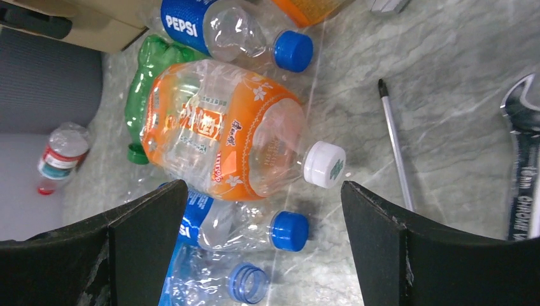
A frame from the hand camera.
In this image, how far are the gripper's fingertips from the wrench?
A) 0.102 metres
B) 0.145 metres
B) 0.145 metres

